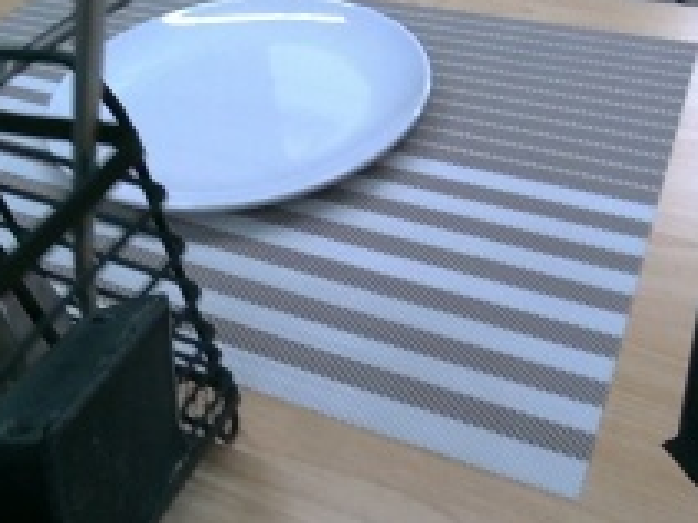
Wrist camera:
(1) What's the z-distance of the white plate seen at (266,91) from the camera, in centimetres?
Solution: about 40.2 cm
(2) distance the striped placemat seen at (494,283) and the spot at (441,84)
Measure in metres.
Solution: about 0.151 m
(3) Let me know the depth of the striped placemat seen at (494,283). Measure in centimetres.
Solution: about 29.0 cm
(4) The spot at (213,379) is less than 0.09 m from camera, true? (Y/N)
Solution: N
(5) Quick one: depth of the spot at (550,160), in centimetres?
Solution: about 34.3 cm
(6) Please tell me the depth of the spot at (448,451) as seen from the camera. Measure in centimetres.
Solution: about 23.8 cm
